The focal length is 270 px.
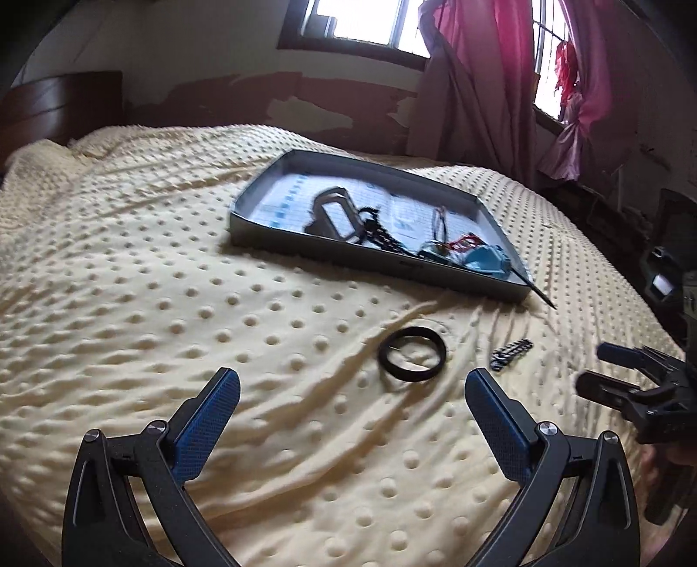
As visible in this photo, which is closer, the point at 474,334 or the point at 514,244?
the point at 474,334

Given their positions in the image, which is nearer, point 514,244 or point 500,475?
point 500,475

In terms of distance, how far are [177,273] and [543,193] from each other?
1.541 metres

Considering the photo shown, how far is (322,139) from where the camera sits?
102.3 cm

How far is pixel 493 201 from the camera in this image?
1.535 ft

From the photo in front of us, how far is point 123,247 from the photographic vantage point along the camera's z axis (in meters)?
0.179

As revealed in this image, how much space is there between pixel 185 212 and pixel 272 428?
0.254m

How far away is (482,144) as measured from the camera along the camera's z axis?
3.145 ft

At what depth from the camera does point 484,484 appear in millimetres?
106

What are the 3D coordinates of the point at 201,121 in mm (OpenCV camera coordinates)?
(-690, -800, 908)

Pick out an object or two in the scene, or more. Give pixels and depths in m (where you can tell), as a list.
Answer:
- grey tray [279,233]: 0.231 m
- short dark chain [510,353]
- black ring bangle [412,354]

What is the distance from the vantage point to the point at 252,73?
0.809 meters

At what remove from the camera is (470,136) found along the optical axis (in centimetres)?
95.2

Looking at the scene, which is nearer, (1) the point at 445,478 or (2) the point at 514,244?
(1) the point at 445,478

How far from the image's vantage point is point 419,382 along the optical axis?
0.545ft

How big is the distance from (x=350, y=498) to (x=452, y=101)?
1282 millimetres

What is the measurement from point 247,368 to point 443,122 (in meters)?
1.170

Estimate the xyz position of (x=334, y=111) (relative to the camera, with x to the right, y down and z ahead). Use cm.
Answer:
(-6.8, -77.9, 94.7)
